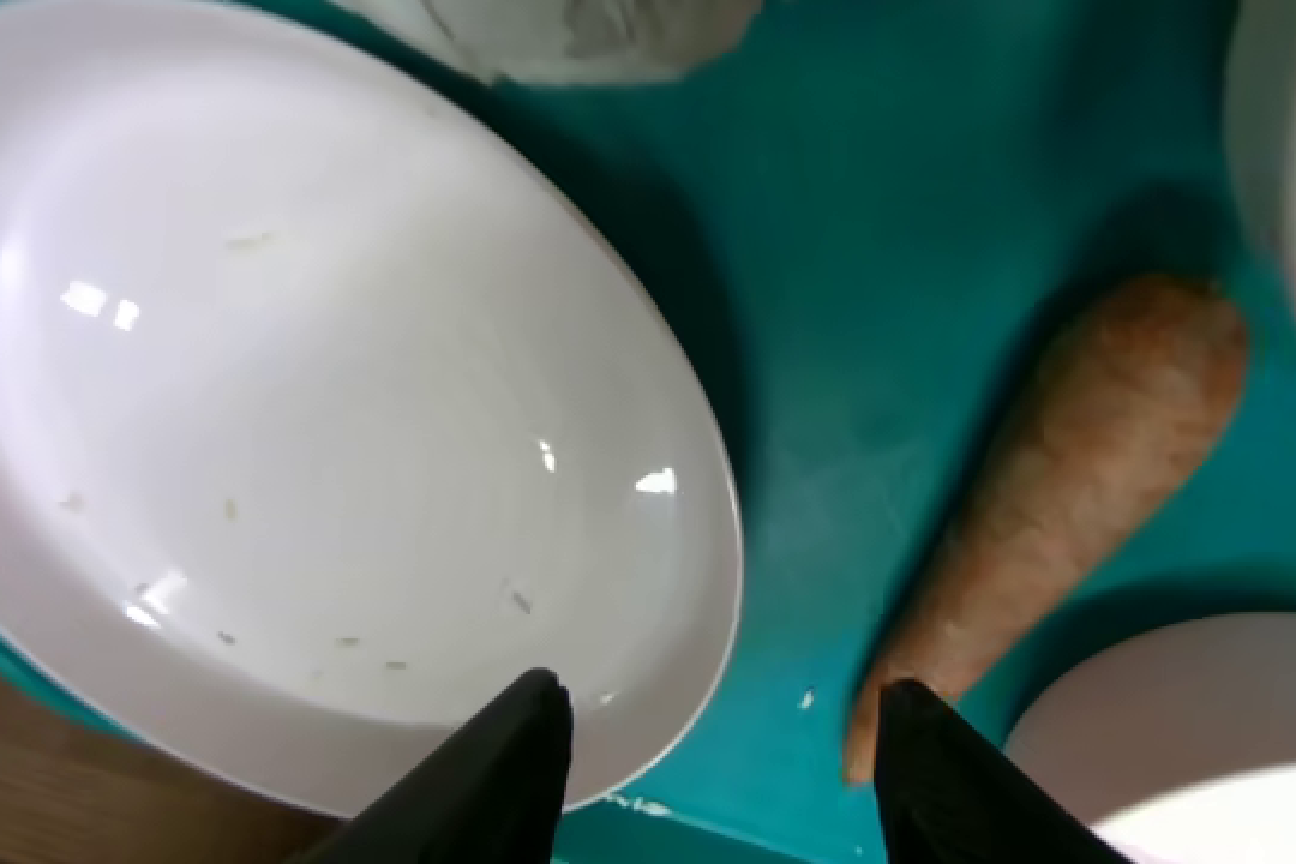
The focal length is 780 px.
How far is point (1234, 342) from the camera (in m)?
0.118
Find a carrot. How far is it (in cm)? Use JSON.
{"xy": [1114, 428], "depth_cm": 12.0}
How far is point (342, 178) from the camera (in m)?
0.133
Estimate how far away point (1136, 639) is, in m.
0.163
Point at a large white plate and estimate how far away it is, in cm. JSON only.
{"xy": [346, 483], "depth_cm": 17.0}
